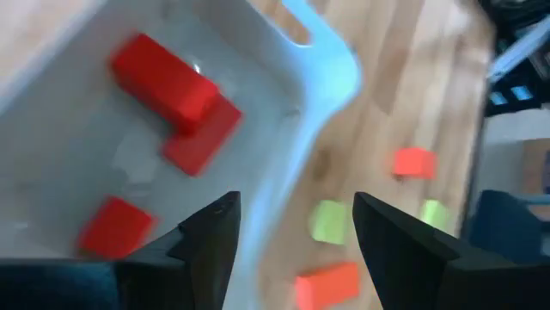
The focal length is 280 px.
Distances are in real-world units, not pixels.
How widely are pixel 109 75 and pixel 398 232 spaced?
0.650 ft

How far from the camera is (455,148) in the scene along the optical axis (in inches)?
15.54

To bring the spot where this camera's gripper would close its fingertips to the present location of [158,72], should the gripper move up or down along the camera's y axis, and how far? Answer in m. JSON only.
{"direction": "up", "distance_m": 0.070}

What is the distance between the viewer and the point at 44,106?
0.168 m

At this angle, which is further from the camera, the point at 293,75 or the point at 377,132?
the point at 377,132

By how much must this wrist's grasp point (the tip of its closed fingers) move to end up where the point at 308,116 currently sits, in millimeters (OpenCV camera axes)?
(15, -51, 107)

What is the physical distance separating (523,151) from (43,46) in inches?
131.32

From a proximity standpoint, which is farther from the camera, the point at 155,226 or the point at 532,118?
the point at 532,118

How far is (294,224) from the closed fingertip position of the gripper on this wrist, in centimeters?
14.8

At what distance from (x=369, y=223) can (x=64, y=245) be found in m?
0.181

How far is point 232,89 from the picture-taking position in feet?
0.751

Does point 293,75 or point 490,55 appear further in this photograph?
point 490,55

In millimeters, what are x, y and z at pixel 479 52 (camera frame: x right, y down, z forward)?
(332, -173, 452)

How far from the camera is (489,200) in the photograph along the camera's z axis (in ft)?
3.646

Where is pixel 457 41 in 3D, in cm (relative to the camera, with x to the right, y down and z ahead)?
(27.5, -17.6, 41.9)

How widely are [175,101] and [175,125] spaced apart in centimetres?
2.8

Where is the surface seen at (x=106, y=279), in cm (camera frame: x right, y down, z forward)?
(-2.1, 1.5, 3.4)

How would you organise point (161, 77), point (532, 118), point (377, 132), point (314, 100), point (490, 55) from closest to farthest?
point (161, 77) → point (314, 100) → point (377, 132) → point (490, 55) → point (532, 118)

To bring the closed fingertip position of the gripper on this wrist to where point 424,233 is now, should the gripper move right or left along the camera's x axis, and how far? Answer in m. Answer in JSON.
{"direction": "right", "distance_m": 0.028}

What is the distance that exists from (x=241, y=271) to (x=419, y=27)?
0.377 meters

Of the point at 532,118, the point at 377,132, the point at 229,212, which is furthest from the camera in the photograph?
the point at 532,118

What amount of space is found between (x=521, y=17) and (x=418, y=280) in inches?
23.78

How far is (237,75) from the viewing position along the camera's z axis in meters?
0.232

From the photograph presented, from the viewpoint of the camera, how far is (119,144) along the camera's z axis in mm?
186

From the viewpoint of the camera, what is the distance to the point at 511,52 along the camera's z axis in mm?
448

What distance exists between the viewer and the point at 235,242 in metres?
0.096

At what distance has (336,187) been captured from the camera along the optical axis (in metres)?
0.279
